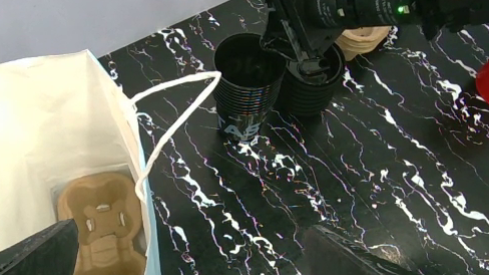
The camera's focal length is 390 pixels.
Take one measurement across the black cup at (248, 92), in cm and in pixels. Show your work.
Actual size ≈ 14.8 cm
Edge pixels: (247, 140), (250, 34)
Size in pixels = √((250 - 247)² + (140 - 34)²) = 106 px
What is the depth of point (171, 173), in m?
0.57
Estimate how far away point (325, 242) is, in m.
0.13
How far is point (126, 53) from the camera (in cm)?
66.7
